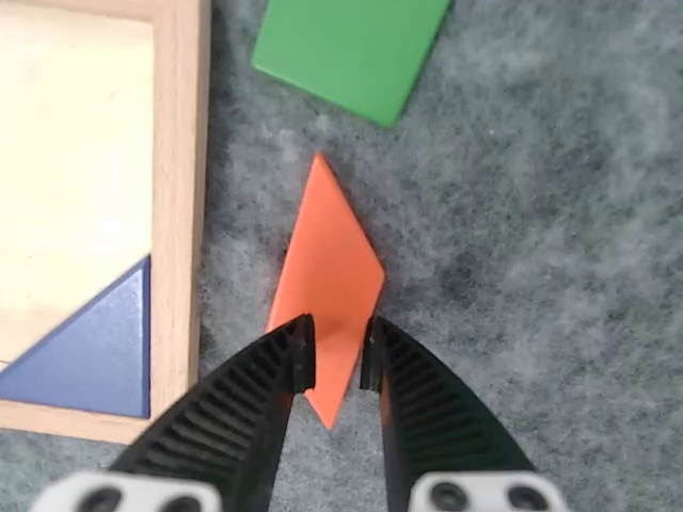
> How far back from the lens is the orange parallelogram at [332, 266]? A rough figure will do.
126 mm
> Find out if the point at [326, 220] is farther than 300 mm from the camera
nope
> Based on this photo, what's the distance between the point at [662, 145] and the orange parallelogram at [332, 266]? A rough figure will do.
87 mm
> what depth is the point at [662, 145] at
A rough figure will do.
120 mm
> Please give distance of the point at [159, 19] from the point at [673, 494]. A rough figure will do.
203 mm
